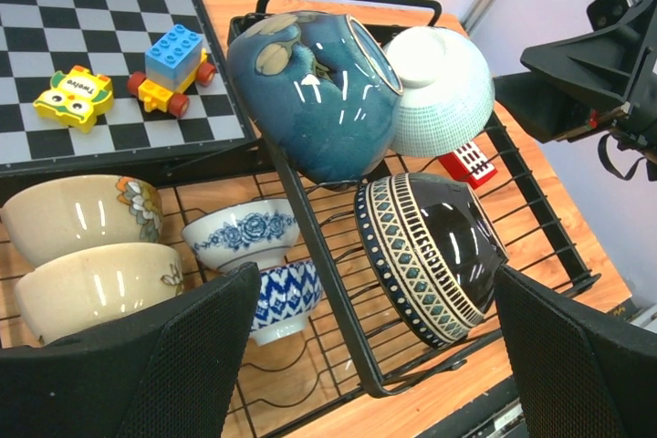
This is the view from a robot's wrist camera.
### Splitting the image down the middle, would the left piece hold less or more of the dark bowl located at (435, 248) than the right piece?
Less

### Seen through the front of a slide of this image, which side holds the yellow toy block located at (78, 99), left or right?
Left

